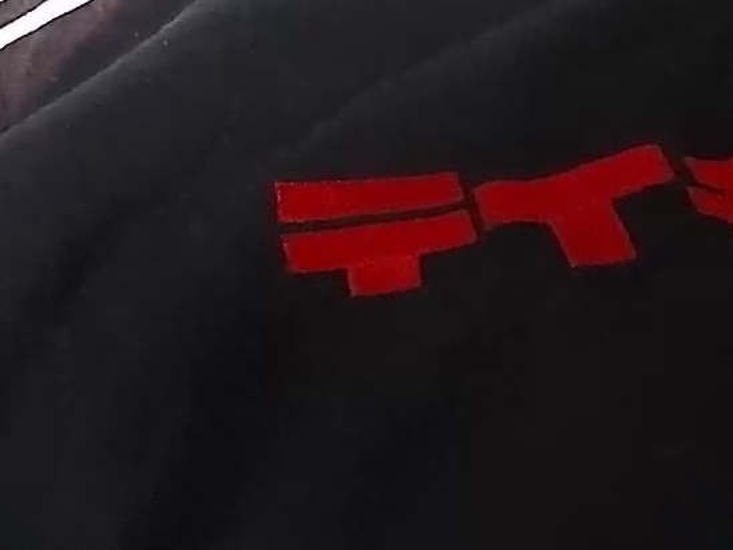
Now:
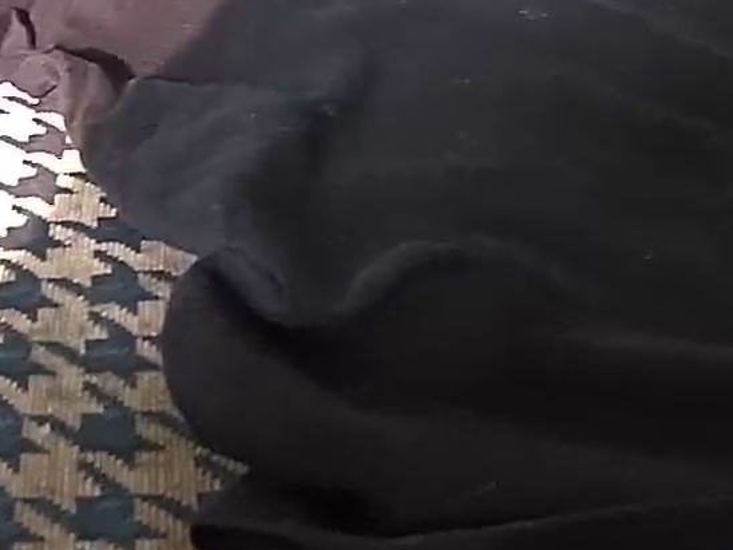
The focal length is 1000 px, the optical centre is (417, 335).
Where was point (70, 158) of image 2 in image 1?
out of view
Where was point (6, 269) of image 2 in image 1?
out of view
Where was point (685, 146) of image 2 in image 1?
out of view
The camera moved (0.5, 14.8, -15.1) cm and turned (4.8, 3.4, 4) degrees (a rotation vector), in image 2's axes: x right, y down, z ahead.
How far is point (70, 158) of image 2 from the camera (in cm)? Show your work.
In image 1: out of view, so can't triangulate
Estimated depth ≈ 26.7 cm
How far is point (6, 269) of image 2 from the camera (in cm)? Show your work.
In image 1: out of view, so can't triangulate
Estimated depth ≈ 23.4 cm
